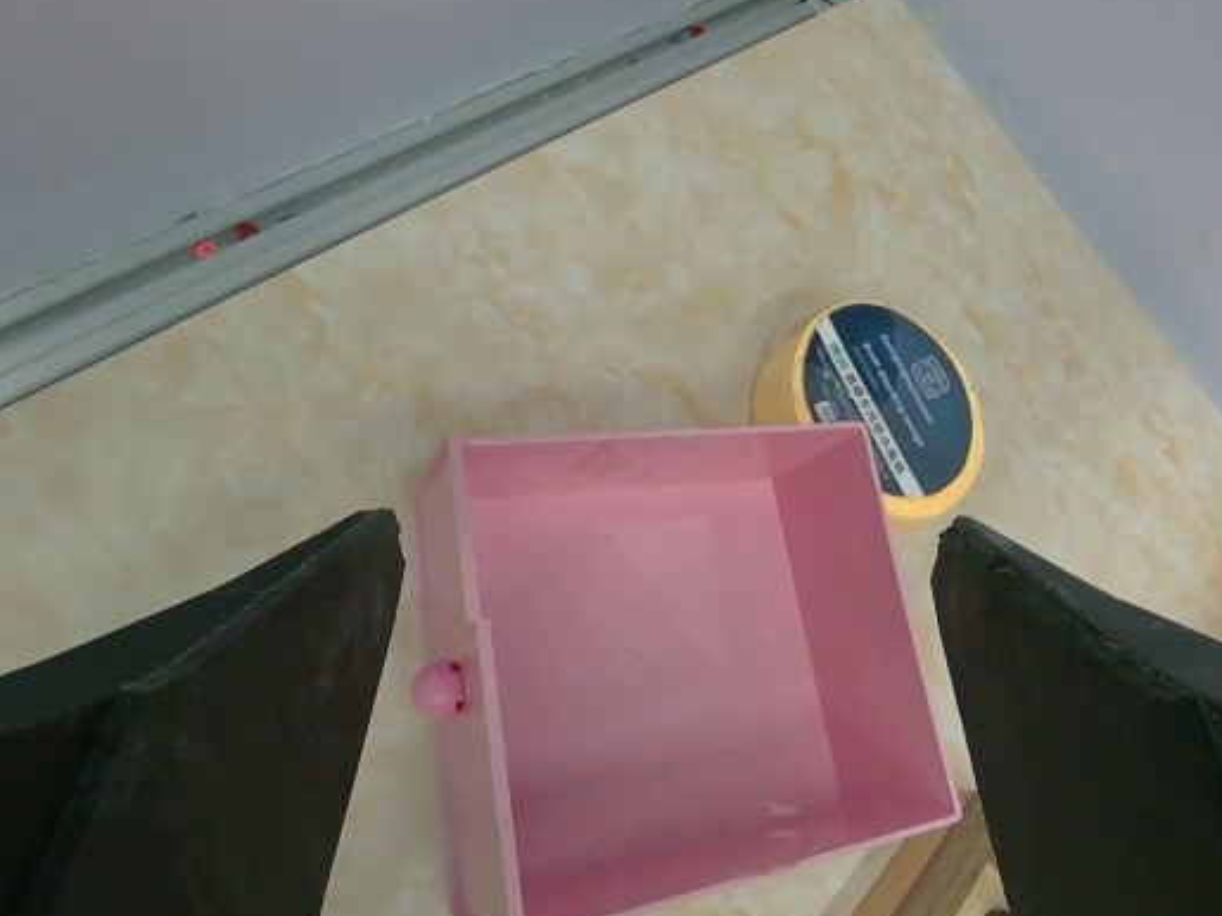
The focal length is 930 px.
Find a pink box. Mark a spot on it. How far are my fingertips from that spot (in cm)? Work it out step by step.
Where the fingertips would meet: at (660, 541), depth ≈ 14.9 cm
Pink box: at (466, 753), depth ≈ 29.5 cm
Ahead = object depth - fingertip depth = 29.5 - 14.9 = 14.6 cm
Right of the fingertips ≈ -6.1 cm
Down from the fingertips ≈ 8.7 cm
Straight-line distance = √(ahead² + right² + down²) = √(14.6² + (-6.1)² + 8.7²) = 18.1 cm
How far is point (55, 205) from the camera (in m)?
0.342
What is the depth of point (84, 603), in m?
0.297
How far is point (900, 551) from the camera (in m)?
0.447
